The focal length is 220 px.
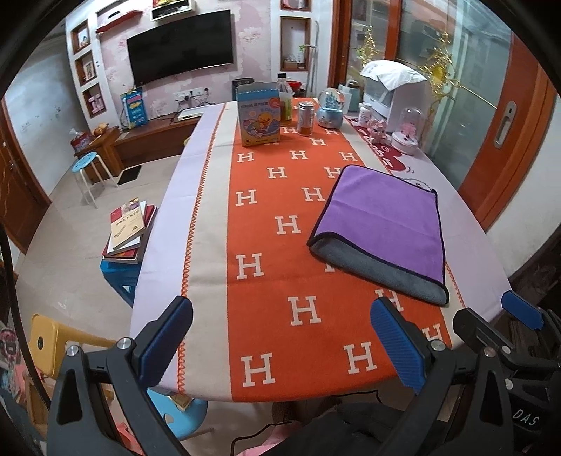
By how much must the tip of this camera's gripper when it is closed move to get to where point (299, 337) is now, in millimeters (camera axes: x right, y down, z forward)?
(30, 113, 161)

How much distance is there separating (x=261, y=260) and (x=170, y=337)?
293mm

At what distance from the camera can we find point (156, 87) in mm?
1634

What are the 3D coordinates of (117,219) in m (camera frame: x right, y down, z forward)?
(-0.643, -0.071, 0.677)

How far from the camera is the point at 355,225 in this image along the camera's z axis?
0.42 metres

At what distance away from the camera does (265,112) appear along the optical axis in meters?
0.54

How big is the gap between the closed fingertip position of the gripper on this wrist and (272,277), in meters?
0.23

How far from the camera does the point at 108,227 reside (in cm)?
142.0

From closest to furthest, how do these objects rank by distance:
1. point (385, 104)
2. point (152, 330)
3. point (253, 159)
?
point (152, 330) < point (253, 159) < point (385, 104)

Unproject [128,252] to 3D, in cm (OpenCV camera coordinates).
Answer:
(-52.9, 5.3, 62.1)

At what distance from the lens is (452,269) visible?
354 millimetres

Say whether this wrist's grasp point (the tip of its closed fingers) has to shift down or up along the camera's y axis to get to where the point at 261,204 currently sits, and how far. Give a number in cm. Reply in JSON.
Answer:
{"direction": "up", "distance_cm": 10.5}

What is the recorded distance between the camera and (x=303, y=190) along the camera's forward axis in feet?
1.60

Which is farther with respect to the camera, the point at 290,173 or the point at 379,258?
the point at 290,173

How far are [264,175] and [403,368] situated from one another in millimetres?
506

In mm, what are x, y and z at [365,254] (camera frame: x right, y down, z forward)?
(153, 30, 362)

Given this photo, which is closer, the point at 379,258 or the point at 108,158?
the point at 379,258

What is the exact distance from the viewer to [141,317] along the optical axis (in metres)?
0.30

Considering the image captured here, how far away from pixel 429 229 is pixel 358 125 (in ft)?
1.79

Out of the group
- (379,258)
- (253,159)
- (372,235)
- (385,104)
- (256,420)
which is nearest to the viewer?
(379,258)

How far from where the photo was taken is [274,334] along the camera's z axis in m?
0.29

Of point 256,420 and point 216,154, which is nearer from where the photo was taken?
point 216,154

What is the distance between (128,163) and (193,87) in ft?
3.68

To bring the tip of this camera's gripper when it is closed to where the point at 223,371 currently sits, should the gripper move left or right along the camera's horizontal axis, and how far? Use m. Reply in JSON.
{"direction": "left", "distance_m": 0.080}

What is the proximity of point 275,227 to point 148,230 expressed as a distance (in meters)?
0.55

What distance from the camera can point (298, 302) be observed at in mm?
326

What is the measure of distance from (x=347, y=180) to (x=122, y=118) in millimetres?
2655
